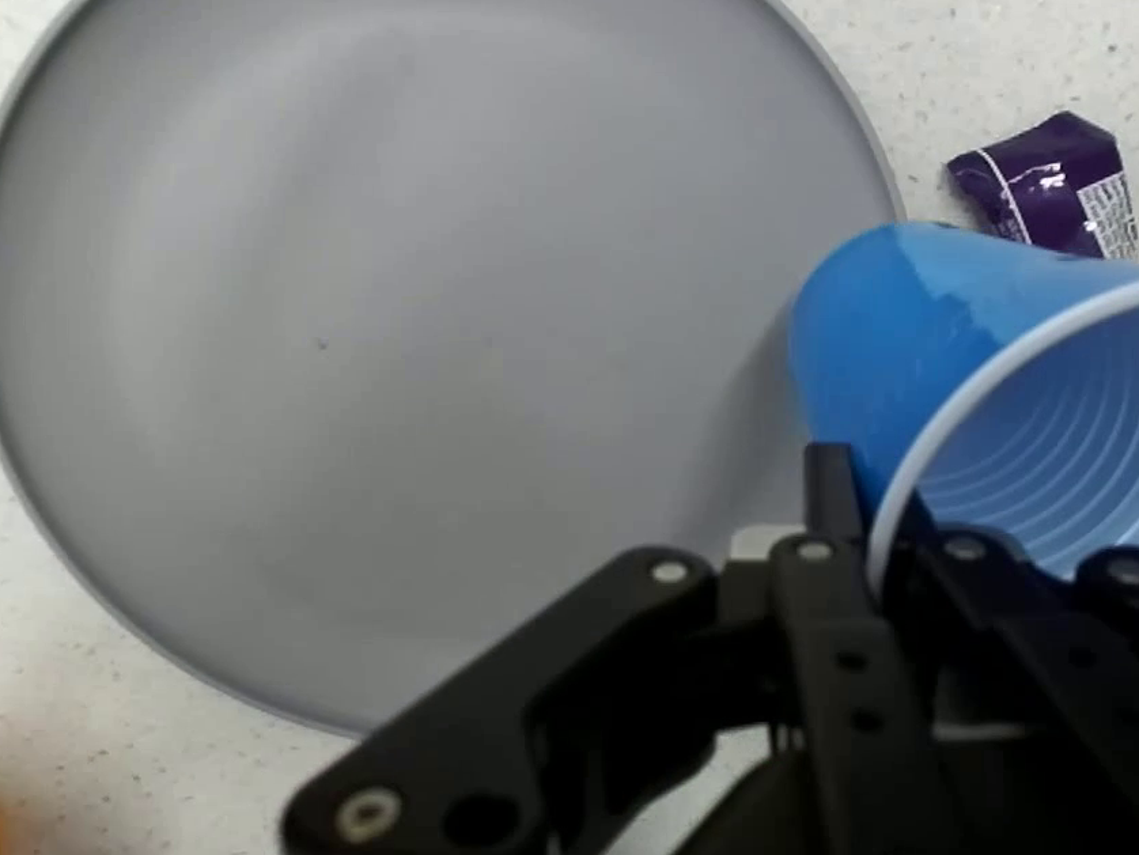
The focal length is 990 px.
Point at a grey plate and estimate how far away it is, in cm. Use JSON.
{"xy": [428, 184], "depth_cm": 27.7}
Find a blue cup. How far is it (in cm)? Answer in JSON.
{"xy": [1098, 401], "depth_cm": 20.7}
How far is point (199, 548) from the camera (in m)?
0.305
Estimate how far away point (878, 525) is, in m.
0.137
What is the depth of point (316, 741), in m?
0.345
